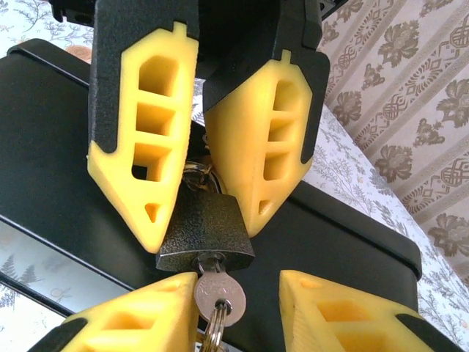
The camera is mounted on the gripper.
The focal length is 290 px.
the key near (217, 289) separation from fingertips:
1.1 cm
